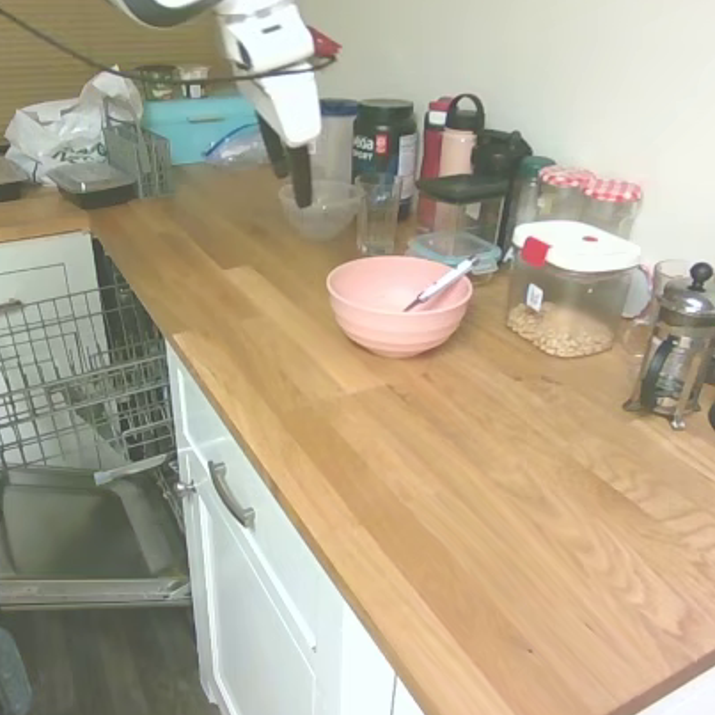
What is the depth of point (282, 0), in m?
0.677
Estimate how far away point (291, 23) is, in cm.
68.1
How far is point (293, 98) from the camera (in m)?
0.680
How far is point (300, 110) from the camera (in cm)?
68.7
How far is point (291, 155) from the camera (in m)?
0.754
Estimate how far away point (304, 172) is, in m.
0.777
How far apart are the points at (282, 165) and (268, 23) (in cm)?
20.8
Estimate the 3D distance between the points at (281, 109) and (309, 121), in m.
0.033
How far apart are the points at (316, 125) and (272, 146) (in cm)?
15.7
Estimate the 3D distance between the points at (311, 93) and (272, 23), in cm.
7.9
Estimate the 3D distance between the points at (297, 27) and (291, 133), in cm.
10.1
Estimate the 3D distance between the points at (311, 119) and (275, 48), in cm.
7.5
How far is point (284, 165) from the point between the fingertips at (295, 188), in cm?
4.3
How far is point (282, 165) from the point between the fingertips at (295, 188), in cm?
4.3
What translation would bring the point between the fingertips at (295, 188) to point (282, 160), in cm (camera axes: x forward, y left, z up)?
1.7, 1.6, 4.0
